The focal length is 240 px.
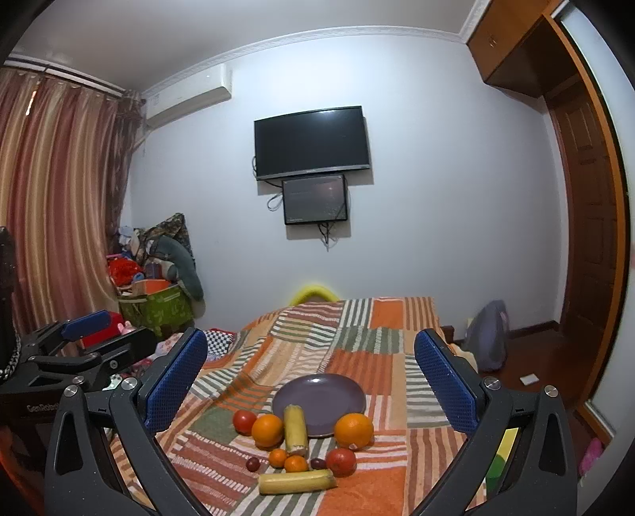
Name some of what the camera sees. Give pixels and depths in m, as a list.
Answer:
- purple plate [320,397]: 0.471 m
- striped patchwork cloth [381,341]: 0.671 m
- backpack [488,337]: 1.151 m

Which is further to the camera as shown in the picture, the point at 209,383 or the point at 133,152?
the point at 133,152

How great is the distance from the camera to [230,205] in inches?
64.26

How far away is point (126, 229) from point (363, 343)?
6.889 ft

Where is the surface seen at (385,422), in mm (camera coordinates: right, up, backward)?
(137, -293, -364)

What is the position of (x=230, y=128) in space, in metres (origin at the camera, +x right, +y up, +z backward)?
(-0.585, 0.996, -1.549)

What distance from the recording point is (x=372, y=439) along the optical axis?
0.335 meters

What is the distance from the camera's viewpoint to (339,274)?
1.575 meters

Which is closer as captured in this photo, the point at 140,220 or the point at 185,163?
the point at 185,163

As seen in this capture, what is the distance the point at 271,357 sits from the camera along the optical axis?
638mm

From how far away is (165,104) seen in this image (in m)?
1.464

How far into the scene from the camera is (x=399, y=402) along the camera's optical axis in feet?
1.375

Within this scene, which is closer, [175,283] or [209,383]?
[209,383]

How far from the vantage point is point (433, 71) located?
48.01 inches

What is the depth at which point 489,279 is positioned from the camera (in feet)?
4.574

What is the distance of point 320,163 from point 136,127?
187.4 centimetres

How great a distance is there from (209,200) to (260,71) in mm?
1101

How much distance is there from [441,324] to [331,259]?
90.6 cm
